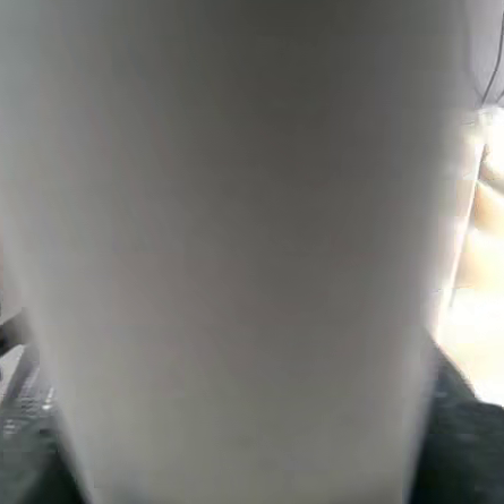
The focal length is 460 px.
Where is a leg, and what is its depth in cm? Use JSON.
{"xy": [207, 223], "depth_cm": 4.8}
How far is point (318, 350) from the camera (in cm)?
5.4
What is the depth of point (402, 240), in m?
0.05
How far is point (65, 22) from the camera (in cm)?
4.2
